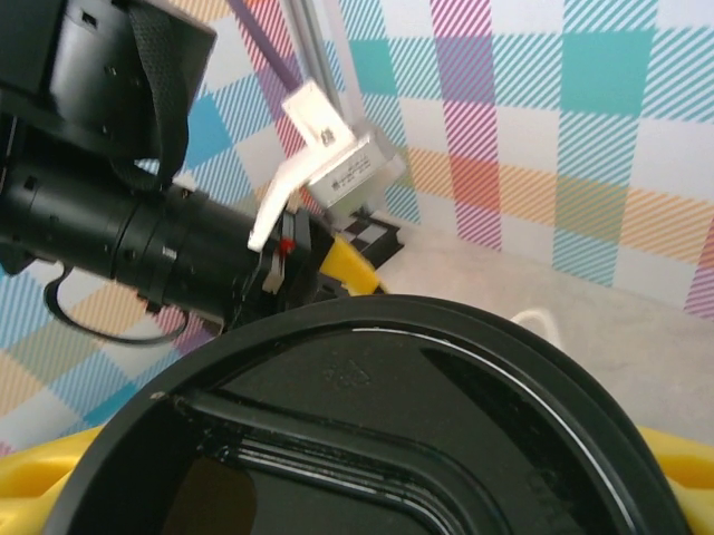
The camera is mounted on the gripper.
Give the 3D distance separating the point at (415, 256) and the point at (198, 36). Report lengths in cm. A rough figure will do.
64 centimetres

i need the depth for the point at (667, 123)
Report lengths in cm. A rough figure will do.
45 centimetres

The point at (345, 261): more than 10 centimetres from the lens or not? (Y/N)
Y

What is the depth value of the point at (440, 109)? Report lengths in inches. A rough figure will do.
26 inches

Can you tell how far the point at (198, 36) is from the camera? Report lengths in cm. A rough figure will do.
17 centimetres

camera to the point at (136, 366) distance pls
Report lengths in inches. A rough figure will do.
29 inches

